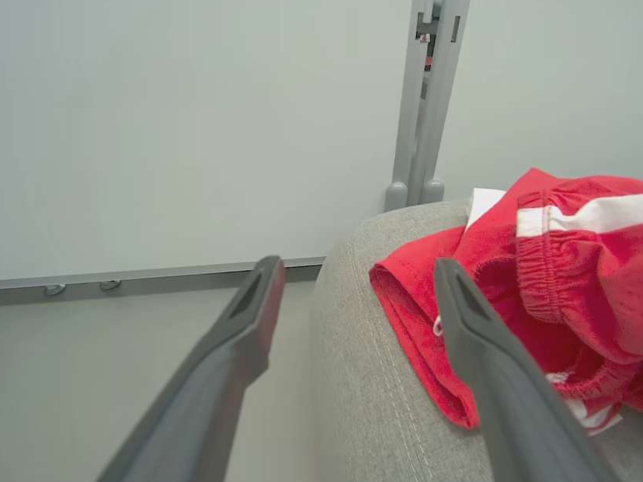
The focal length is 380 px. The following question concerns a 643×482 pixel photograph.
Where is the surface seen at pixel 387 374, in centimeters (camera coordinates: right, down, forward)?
(4.4, 9.0, 25.4)

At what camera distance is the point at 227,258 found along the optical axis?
2.340 ft

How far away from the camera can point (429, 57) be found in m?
0.553

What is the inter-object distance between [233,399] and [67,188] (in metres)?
0.651

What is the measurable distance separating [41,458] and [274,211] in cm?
47.6

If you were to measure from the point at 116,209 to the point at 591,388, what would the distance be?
25.96 inches

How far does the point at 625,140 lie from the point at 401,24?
481 millimetres

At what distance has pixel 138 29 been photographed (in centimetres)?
48.6

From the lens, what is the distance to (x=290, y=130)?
586 mm

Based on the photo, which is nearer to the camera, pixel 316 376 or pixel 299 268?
pixel 316 376

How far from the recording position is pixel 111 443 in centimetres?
53.0

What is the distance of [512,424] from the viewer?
0.062 meters

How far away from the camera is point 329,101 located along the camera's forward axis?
566 mm

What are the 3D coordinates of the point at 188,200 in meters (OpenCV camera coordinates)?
(-0.217, -0.065, 0.635)

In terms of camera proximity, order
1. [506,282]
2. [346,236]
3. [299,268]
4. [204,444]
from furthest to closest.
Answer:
[299,268] → [346,236] → [506,282] → [204,444]

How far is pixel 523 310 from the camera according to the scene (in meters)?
0.209

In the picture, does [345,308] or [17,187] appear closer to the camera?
[345,308]
